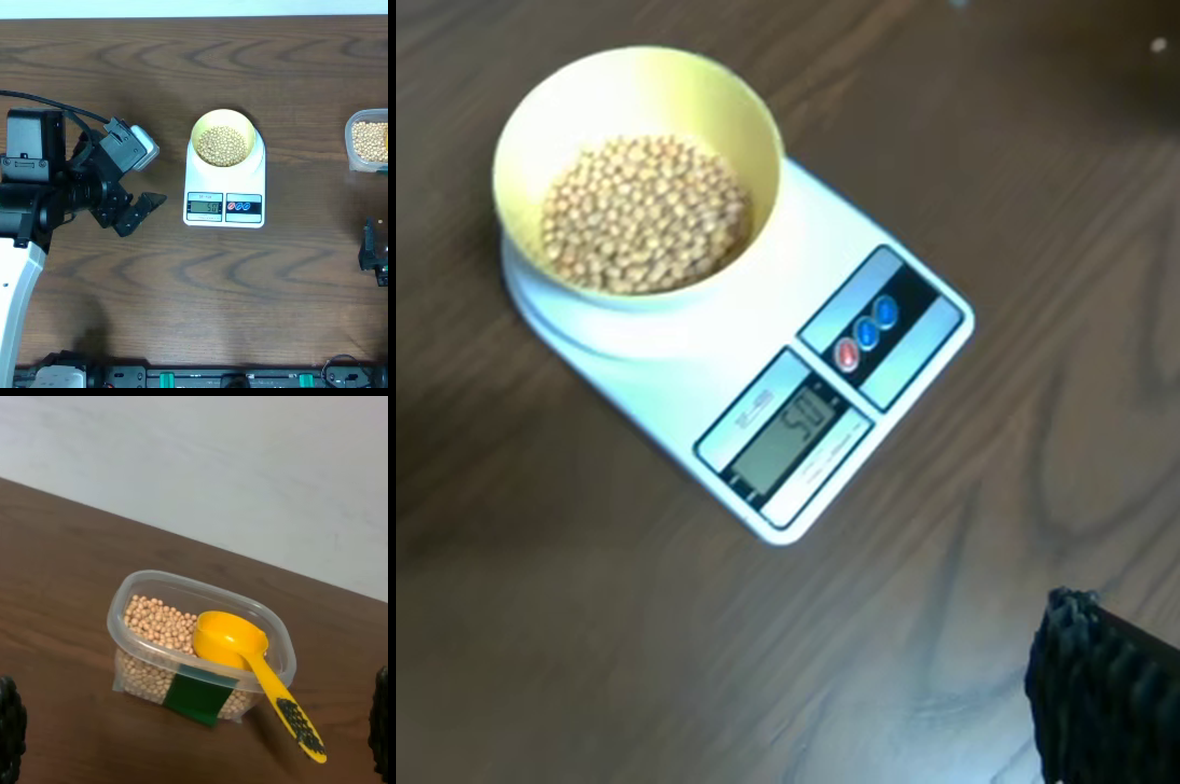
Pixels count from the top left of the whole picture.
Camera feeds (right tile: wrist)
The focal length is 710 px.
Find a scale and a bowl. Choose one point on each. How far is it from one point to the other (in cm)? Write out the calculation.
Scale: pixel (839, 393), depth: about 32.6 cm
Bowl: pixel (634, 179), depth: about 32.7 cm
Offset in the image plane: about 13.6 cm
Depth offset = 32.7 - 32.6 = 0.1 cm
Distance = sqrt(offset in the image plane^2 + depth offset^2) = sqrt(13.6^2 + 0.1^2) = 13.6 cm
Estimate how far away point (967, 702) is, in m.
0.301
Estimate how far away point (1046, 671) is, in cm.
9.4
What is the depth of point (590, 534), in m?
0.323
